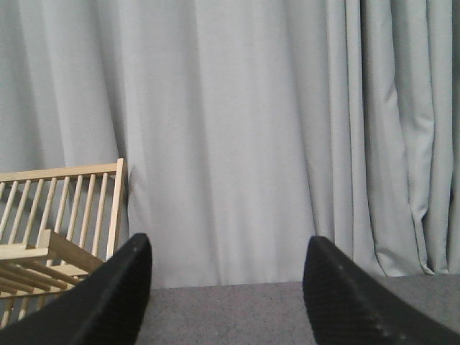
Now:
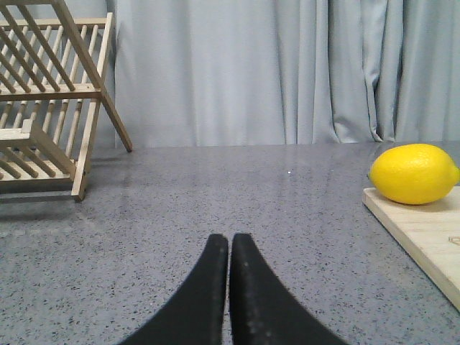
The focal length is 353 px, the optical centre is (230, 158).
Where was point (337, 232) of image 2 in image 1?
out of view
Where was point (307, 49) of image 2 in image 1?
[343, 183]
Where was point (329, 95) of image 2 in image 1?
[370, 229]
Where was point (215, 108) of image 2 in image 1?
[240, 242]
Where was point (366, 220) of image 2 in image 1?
out of view
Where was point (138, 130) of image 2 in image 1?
[155, 271]
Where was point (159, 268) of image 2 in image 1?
out of view
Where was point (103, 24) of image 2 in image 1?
[113, 172]
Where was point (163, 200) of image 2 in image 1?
out of view
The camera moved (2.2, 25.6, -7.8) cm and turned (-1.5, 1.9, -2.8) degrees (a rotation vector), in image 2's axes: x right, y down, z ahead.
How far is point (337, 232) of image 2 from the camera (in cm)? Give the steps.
In image 1: out of view, so can't triangulate
Depth: about 37.7 cm
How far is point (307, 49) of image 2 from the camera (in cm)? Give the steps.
In image 1: (343, 183)
Lens distortion: small
Without the rotation = (343, 183) rotated by (1.5, -1.9, 2.8) degrees = (329, 179)
Parallax in y = 179 - 49 = 130 px
Pixels from centre = 179 - 158 = 21 px
Depth = (focal length * move down - pixels from centre * move ahead) / parallax = (353 * 25.6 - 21 * (-7.8)) / 130 = (9036.8 - (-163.8)) / 130 = 9200.6 / 130 = 70.8 cm
